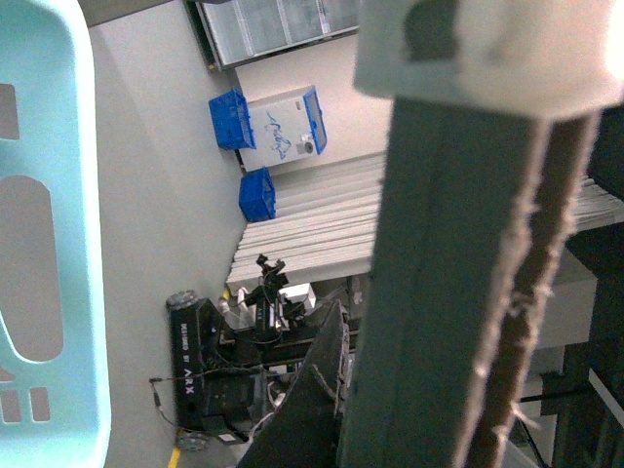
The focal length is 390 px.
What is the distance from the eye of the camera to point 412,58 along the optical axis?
6.8 cm

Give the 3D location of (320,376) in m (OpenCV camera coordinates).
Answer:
(0.002, 0.031, 0.087)

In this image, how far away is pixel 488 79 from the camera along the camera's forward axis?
6.3cm

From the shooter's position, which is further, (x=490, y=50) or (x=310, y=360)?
(x=310, y=360)

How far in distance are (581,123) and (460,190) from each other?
0.022 metres

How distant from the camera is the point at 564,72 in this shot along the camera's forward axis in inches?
2.49

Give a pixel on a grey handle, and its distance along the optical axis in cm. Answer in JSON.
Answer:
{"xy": [458, 292], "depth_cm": 6.7}

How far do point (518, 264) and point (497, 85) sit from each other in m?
0.030

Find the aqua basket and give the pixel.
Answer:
[83,194]

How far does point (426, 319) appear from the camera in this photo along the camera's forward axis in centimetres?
6.9

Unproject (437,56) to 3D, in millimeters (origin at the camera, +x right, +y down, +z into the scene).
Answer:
(22, -32, 66)

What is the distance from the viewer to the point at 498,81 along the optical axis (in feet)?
0.206

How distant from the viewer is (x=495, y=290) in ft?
0.215

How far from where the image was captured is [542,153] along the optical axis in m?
0.062

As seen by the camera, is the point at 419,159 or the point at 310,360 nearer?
the point at 419,159

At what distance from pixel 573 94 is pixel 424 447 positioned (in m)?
0.067

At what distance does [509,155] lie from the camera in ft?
0.203
